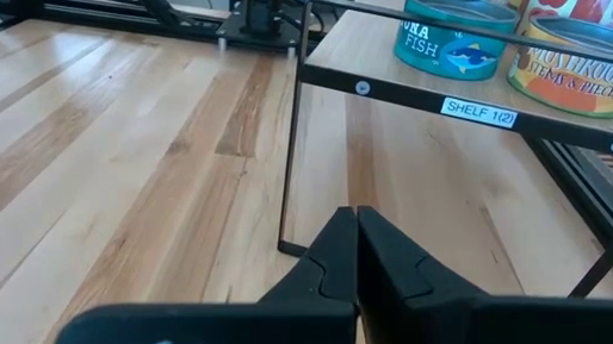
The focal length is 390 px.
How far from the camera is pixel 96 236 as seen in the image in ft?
0.931

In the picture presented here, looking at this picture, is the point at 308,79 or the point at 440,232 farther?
the point at 440,232

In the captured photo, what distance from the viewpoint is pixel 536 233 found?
33.9 cm

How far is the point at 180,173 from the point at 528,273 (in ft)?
0.986

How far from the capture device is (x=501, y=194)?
380mm

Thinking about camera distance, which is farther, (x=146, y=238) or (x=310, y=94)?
(x=310, y=94)

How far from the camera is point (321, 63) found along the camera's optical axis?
0.207m

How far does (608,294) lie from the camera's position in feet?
0.958

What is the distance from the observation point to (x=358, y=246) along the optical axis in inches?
3.30

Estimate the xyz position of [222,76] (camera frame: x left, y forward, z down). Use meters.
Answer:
(0.112, 0.521, -0.128)

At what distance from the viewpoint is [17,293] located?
24.2 centimetres

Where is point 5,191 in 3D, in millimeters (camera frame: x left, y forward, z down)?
(237, 309, 15)

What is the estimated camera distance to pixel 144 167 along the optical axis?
0.351m

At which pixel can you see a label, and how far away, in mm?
(480, 112), 192 mm

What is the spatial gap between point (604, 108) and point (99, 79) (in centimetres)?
50.2

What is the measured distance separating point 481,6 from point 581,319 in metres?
0.233

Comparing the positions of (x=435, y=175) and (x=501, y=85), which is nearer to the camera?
(x=501, y=85)

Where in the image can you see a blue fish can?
[459,37]

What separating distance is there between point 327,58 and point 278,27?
427mm
